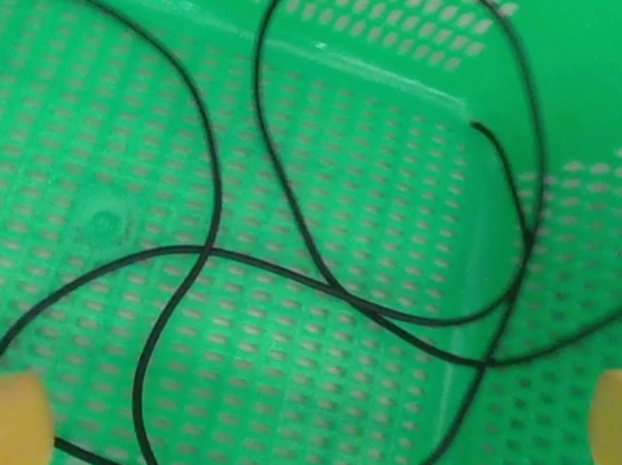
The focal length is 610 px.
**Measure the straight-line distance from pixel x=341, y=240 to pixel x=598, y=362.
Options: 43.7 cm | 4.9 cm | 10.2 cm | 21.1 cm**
10.2 cm

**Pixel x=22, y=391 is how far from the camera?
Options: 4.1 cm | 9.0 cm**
9.0 cm

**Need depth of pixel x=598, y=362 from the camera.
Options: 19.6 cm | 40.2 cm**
19.6 cm

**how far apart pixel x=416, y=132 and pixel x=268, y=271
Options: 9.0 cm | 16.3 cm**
9.0 cm

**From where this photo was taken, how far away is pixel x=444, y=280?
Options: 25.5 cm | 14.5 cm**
25.5 cm

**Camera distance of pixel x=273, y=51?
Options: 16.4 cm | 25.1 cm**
25.1 cm

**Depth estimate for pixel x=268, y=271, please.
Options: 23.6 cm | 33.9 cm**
23.6 cm

